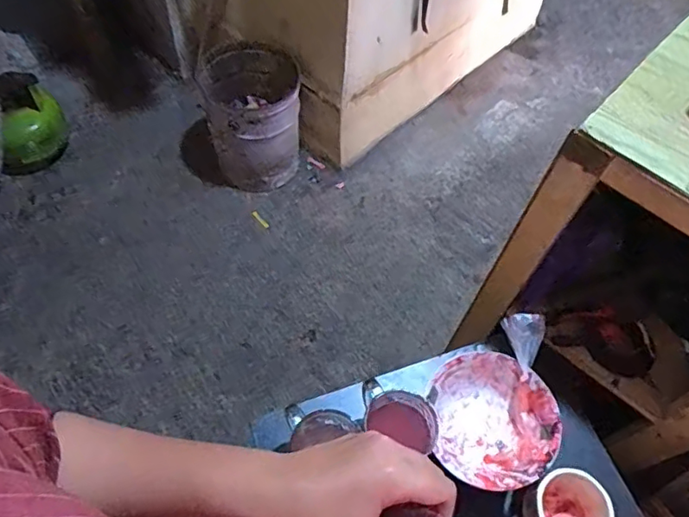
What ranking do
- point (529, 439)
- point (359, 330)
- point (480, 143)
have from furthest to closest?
point (480, 143) > point (359, 330) > point (529, 439)

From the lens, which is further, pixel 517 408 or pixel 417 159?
pixel 417 159

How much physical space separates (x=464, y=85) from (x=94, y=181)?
144.5cm

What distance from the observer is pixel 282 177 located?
1.858 metres

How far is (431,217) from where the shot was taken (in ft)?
5.944

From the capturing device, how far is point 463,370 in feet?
2.225

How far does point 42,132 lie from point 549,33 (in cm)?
210.7

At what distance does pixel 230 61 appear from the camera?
6.009ft

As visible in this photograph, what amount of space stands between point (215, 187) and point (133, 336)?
560 millimetres

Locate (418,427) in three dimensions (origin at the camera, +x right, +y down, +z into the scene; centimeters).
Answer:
(7.9, 18.0, 58.8)

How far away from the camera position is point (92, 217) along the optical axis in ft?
6.009

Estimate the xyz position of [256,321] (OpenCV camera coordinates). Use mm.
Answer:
(-260, 185, 1631)

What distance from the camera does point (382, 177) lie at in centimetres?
187.3

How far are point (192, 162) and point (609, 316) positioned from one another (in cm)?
145.6

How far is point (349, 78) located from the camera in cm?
165.4

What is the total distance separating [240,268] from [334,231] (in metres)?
0.321

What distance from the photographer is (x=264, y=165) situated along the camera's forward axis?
175.6 cm

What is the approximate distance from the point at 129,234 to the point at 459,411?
1.413m

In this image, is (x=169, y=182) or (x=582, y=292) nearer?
(x=582, y=292)

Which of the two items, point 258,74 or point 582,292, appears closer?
point 582,292

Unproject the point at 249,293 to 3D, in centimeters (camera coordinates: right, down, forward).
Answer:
(-29.0, 10.7, 168.9)

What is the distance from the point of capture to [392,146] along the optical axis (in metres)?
1.929

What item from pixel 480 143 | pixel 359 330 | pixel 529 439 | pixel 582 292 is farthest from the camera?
pixel 480 143
